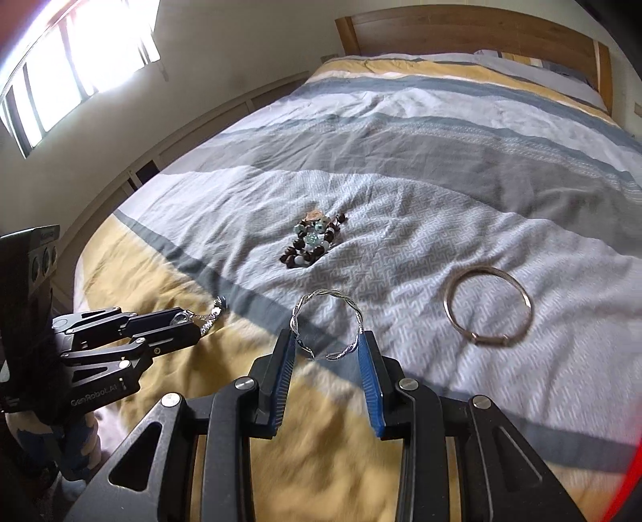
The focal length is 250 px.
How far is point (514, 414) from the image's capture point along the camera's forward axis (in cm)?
9.4

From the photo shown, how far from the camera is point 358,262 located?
0.644 ft

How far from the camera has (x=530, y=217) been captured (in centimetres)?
17.5

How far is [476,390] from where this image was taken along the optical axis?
0.113 metres

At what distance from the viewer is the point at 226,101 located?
123.1 centimetres

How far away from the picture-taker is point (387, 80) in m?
0.770

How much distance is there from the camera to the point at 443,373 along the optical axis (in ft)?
0.419

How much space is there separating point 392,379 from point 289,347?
48 millimetres

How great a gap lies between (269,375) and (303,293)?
104 mm

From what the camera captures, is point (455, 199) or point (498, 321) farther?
point (455, 199)

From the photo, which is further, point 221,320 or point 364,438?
point 221,320

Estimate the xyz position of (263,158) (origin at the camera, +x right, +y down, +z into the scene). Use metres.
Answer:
(-0.113, -0.207, 0.403)

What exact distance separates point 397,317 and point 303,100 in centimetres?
97.1

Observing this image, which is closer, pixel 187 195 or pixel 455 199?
pixel 455 199

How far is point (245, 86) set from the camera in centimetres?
127.5

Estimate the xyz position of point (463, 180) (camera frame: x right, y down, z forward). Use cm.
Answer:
(15.1, -10.3, 23.0)

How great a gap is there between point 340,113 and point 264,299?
0.528 m
